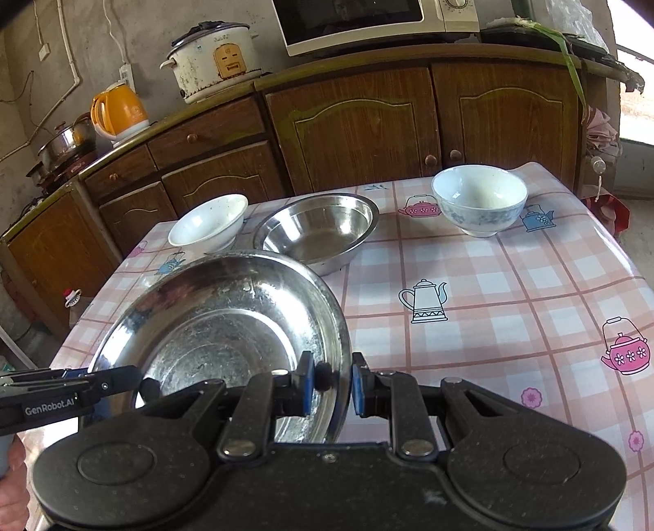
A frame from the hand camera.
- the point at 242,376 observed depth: 17.6 cm
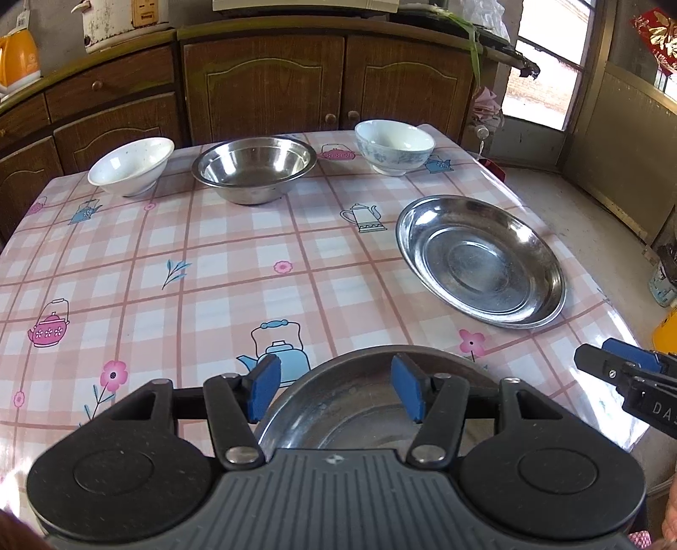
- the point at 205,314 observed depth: 27.9 cm
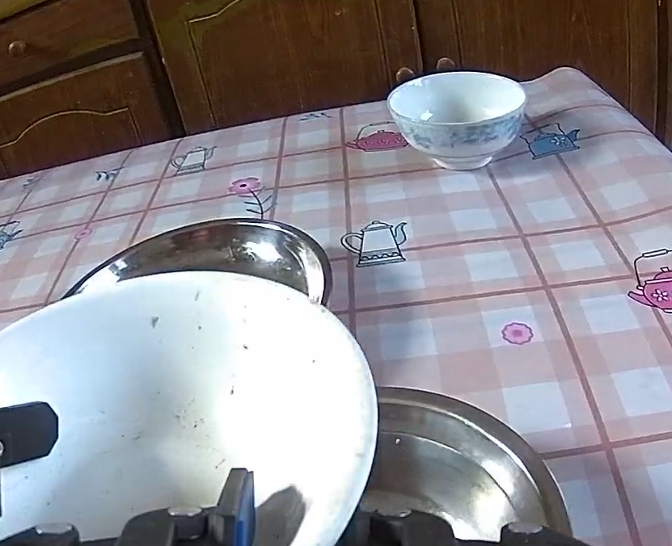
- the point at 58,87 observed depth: 87.0 cm
